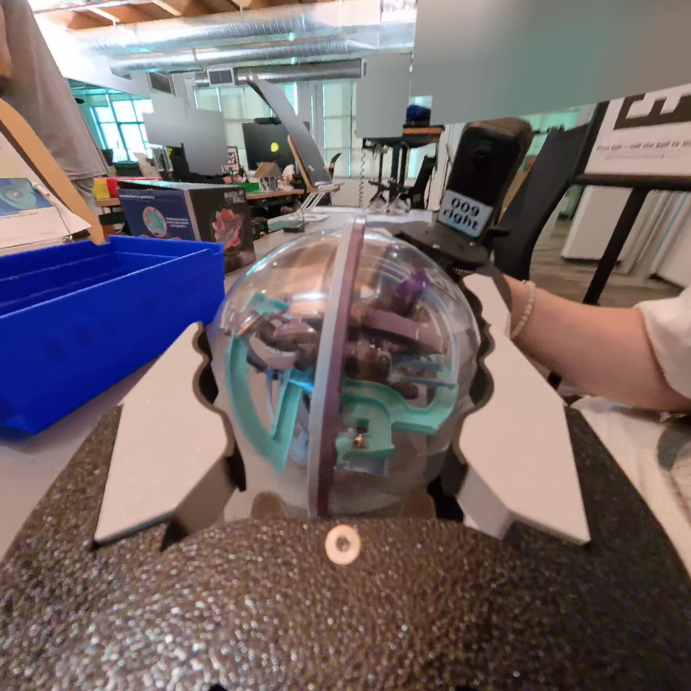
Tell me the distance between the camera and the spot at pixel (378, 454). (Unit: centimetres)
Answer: Around 12.1 cm.
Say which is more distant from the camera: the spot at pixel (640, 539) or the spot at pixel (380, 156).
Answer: Farther: the spot at pixel (380, 156)
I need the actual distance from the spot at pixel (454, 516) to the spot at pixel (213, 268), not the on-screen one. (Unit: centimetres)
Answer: Roughly 39.9 cm.
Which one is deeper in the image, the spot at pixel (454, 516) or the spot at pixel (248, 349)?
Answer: The farther one is the spot at pixel (454, 516).
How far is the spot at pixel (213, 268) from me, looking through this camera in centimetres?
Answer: Estimated at 40.4 cm.
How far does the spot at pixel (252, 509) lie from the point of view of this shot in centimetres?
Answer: Depth: 18.1 cm.
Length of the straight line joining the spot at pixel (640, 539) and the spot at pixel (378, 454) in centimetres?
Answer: approx 7.9 cm
